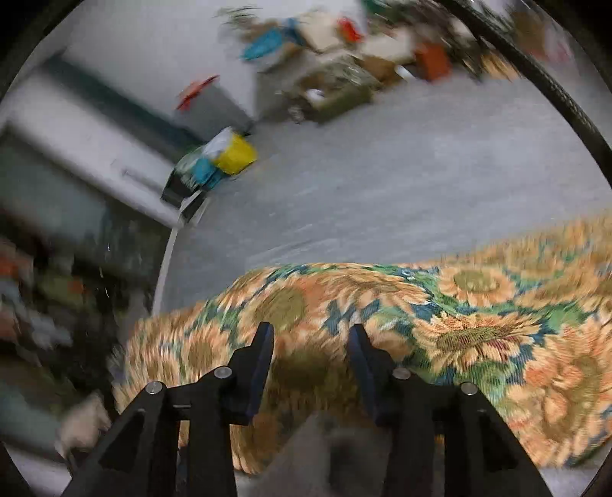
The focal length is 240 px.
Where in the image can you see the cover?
[478,325]

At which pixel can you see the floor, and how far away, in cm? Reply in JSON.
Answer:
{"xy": [383, 172], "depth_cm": 107.1}

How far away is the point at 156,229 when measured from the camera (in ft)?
6.477

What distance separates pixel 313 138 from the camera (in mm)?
1520

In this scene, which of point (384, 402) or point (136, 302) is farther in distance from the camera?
point (136, 302)

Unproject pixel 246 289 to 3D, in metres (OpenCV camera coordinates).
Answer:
(-0.052, 0.020, 0.198)

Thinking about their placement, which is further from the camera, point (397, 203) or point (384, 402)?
point (397, 203)

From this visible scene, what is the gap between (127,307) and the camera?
2121mm

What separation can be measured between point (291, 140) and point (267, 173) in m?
0.343

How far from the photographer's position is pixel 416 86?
1179mm

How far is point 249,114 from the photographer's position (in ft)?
6.646

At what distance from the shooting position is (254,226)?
145.3cm

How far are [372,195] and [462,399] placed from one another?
1.095m

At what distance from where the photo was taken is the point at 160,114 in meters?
1.713

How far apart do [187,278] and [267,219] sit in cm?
86.5

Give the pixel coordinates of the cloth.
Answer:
(306, 451)

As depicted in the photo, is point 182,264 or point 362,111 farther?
point 182,264

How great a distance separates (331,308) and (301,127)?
1.919m

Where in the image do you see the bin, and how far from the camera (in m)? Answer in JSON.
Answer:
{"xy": [235, 155], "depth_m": 1.690}

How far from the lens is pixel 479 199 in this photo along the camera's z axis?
0.752 meters

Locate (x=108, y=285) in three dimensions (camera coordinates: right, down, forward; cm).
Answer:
(-210.3, 19.9, 182.5)
